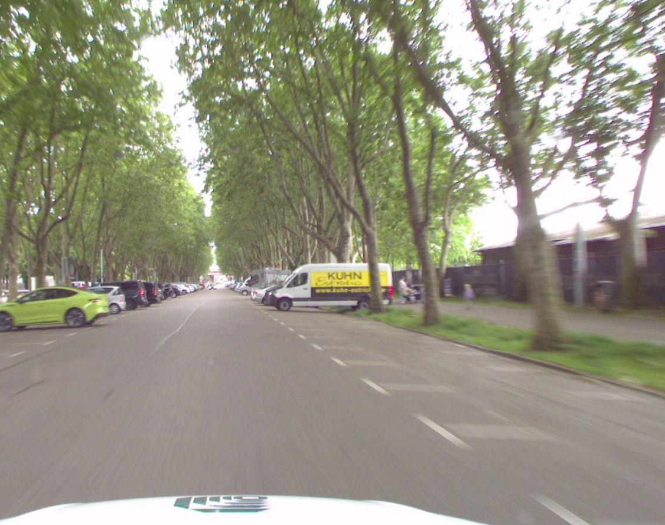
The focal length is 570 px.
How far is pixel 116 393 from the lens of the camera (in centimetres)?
752

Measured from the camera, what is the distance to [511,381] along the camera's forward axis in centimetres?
992

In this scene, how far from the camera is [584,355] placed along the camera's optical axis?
12878 mm

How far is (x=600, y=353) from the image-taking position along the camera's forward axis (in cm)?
1283

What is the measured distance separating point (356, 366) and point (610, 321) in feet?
37.6

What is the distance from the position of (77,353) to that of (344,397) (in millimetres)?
7315

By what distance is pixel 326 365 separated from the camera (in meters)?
10.4

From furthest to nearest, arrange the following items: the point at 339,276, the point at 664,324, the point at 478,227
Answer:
the point at 478,227, the point at 339,276, the point at 664,324

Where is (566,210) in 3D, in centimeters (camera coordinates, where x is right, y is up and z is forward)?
(1051, 238, 3004)

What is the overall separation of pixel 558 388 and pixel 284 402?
461cm

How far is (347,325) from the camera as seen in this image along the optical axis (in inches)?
820

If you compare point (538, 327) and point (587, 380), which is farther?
point (538, 327)

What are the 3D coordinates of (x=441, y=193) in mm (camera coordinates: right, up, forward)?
(6995, 4684, 42541)

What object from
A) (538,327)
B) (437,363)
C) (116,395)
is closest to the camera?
(116,395)

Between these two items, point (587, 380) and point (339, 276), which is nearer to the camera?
point (587, 380)

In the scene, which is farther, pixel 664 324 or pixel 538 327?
pixel 664 324

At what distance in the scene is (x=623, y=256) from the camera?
2269 centimetres

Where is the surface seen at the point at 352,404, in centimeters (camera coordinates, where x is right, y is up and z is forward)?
(17, -174, 722)

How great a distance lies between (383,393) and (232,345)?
6346 mm

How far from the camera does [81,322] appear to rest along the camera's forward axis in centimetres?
1982

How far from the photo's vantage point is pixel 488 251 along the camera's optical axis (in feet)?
156

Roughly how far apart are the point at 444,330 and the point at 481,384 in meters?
9.79

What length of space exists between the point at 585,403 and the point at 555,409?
2.57 feet
